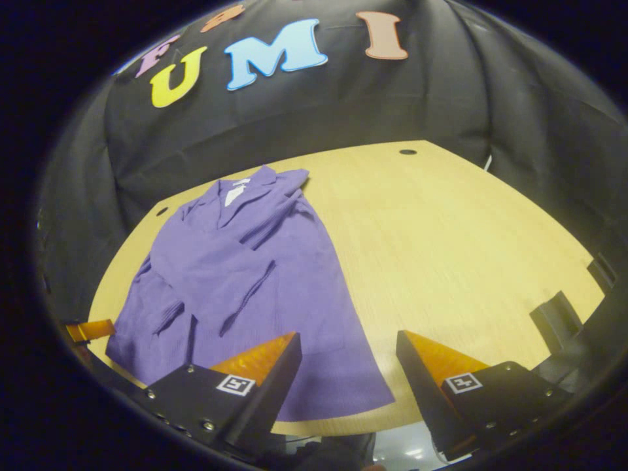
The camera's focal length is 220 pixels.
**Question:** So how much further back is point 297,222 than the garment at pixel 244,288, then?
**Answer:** 0.101 metres

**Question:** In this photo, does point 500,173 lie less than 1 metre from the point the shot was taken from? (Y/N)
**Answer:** Y

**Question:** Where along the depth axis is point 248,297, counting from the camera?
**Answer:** 0.234 metres

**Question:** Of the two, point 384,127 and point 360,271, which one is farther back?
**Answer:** Point 384,127

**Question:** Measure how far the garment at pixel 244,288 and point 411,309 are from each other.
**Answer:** 0.193 metres

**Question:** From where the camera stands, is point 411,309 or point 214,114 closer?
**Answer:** Point 411,309

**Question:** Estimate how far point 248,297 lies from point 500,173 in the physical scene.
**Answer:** 0.798 metres

